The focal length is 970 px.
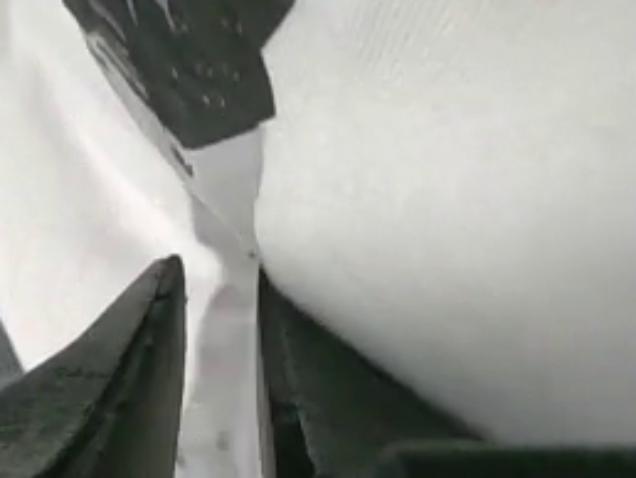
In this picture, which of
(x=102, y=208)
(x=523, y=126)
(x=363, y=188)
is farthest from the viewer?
(x=102, y=208)

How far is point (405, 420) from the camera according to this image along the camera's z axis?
88 mm

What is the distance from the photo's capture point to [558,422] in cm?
9.4

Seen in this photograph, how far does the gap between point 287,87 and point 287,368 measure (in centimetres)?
3.2

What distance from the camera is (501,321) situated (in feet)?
0.310

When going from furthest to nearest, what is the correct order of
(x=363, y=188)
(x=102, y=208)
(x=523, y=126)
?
1. (x=102, y=208)
2. (x=363, y=188)
3. (x=523, y=126)

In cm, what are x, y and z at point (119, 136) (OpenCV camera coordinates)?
(-3.5, -1.8, 16.9)

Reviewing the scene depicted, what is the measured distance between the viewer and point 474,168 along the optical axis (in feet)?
0.295

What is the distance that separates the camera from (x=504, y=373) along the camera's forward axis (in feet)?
0.321

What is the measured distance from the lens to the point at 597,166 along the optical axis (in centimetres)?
7.7

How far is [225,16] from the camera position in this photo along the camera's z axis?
11.3 cm

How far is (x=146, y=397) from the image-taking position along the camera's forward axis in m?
0.102

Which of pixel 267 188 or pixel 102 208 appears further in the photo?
pixel 102 208

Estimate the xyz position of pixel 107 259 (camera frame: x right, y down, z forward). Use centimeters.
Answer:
(-4.4, 0.4, 20.0)

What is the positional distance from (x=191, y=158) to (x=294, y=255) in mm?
29

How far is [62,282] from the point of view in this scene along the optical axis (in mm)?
226

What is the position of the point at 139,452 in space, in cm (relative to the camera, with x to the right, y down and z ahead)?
(-1.7, 2.1, 9.5)

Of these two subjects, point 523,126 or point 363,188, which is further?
point 363,188

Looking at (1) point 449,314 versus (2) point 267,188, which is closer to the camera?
(1) point 449,314

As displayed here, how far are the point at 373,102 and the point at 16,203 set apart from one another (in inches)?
6.48

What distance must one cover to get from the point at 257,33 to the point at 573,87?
44 mm

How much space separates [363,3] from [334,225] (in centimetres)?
3.0
